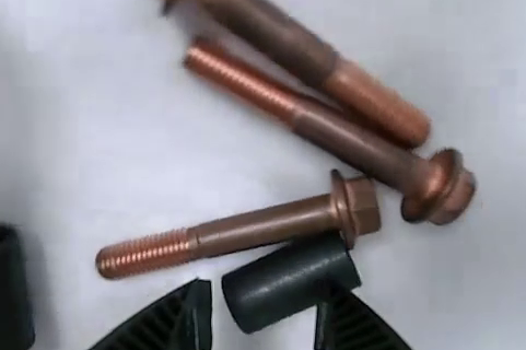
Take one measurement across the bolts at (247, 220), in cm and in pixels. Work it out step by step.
Physical size ≈ 7.8 cm
Edges: (118, 242), (377, 198)
Size in pixels = √((377 − 118)² + (242 − 198)²) = 263 px
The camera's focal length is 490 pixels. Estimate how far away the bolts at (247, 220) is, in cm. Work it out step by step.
Distance = focal length × physical size / size in pixels = 490 × 7.8 / 263 = 14.5 cm
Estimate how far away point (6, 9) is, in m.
0.127
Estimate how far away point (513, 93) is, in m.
0.132
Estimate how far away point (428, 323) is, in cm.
16.1
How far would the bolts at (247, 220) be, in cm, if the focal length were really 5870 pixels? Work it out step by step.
Distance = focal length × physical size / size in pixels = 5870 × 7.8 / 263 = 174.1 cm
